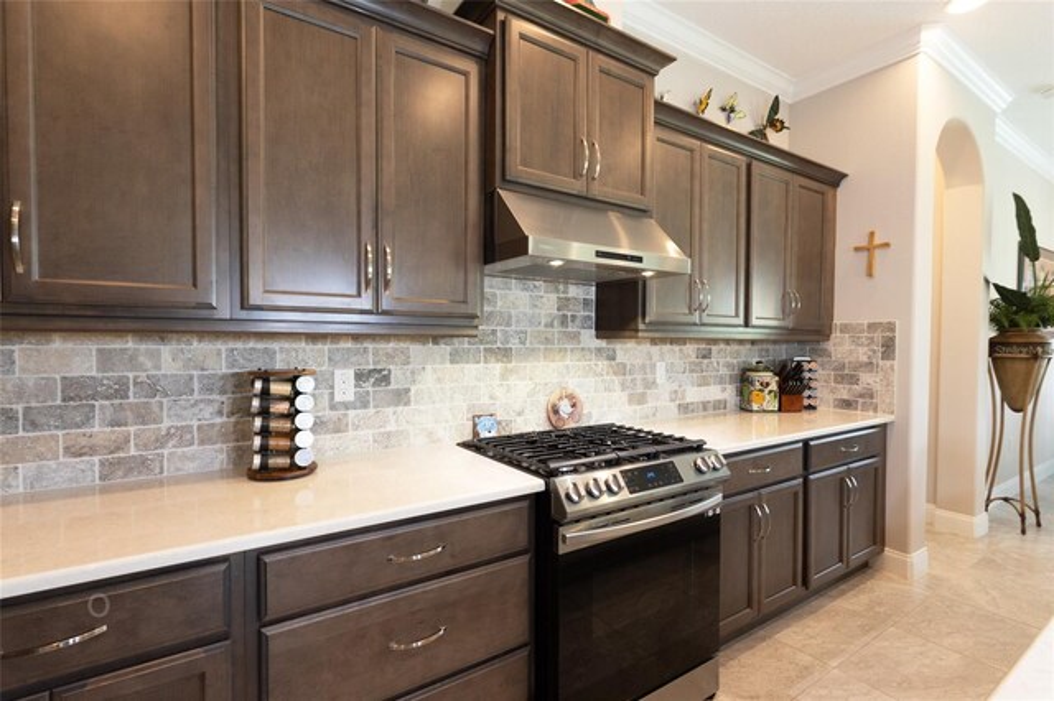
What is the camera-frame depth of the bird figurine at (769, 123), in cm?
348.2
